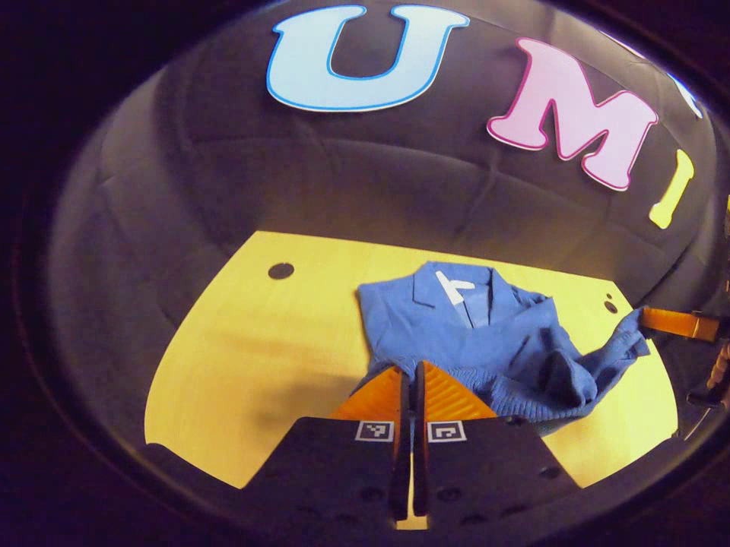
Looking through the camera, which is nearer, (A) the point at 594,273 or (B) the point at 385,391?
(B) the point at 385,391

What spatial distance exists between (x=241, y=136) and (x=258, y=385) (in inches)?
18.72

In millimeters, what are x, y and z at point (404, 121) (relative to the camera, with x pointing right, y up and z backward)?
(49, 281, -318)

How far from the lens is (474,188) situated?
15.85 inches

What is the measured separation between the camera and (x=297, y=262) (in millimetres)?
502

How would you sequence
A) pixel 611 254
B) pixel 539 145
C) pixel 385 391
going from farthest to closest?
1. pixel 611 254
2. pixel 539 145
3. pixel 385 391

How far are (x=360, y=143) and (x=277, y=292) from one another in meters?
0.337

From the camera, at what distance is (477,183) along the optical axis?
0.393 m

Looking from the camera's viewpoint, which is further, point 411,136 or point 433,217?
point 433,217

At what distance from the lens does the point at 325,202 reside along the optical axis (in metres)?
0.464

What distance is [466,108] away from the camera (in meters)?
0.281

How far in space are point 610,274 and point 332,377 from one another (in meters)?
0.946

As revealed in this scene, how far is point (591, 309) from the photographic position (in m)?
0.420

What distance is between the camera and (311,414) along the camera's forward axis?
0.267 metres

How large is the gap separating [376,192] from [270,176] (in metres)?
0.215

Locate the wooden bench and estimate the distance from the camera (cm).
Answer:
(244, 327), 37.7 cm

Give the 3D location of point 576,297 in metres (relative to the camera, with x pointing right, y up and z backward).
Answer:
(0.547, -0.070, -0.454)

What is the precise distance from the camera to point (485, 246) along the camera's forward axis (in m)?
0.518
